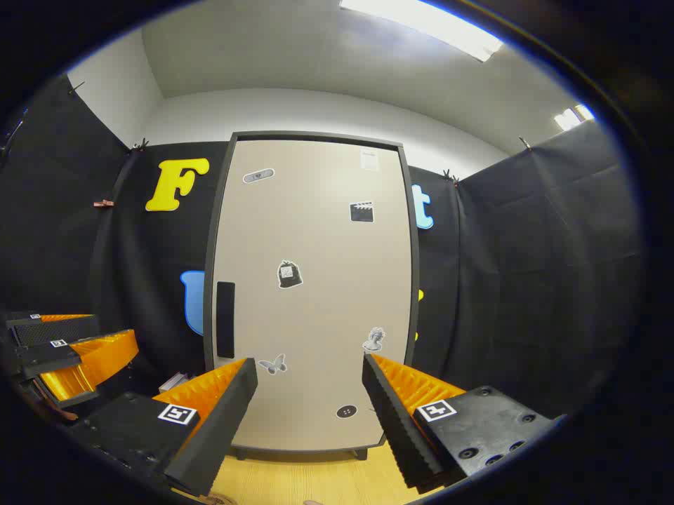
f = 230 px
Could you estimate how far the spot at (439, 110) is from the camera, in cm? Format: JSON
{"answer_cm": 158.2}

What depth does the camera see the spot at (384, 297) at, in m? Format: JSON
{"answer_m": 0.395}

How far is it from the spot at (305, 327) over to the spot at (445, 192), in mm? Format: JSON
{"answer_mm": 1274}

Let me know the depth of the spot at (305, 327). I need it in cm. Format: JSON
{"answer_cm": 36.1}

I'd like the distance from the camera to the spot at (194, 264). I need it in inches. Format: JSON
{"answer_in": 31.2}

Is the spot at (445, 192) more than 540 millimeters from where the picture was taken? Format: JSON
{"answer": true}

